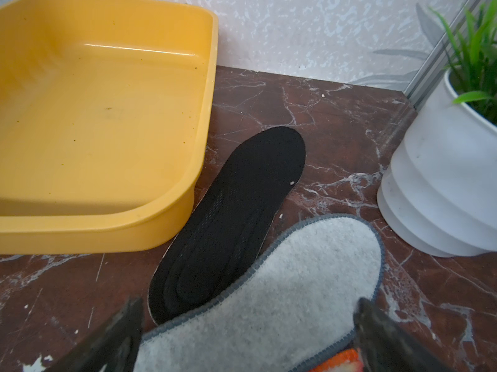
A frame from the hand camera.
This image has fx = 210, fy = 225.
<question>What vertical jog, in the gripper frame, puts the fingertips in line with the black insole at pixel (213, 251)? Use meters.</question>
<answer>down: 0.030</answer>
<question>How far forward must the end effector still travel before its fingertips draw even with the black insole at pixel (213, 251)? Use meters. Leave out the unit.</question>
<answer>0.065</answer>
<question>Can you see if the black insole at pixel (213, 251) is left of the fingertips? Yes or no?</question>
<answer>Yes.</answer>
